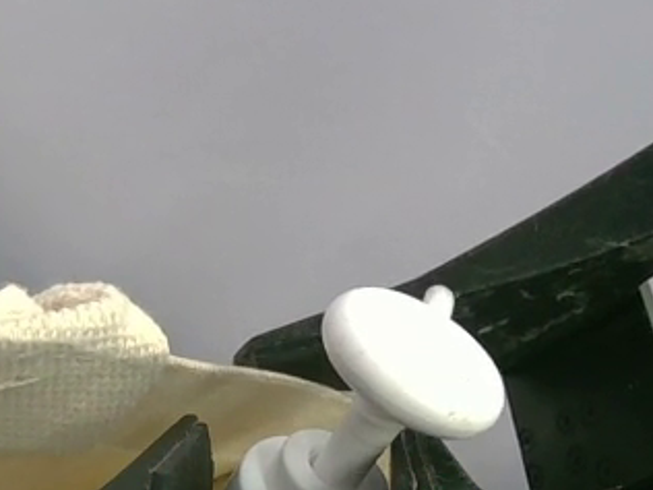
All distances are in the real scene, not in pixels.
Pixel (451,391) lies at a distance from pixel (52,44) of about 15.6 inches.
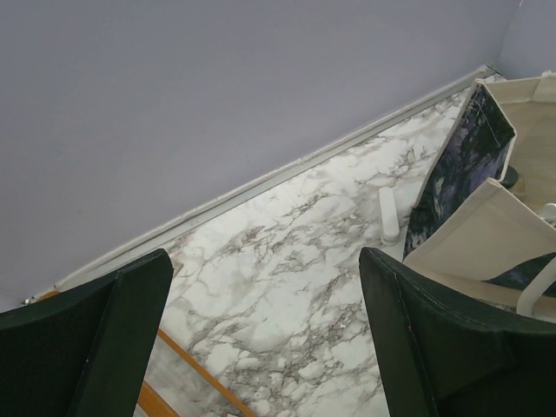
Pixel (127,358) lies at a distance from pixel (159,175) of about 20.6 inches.
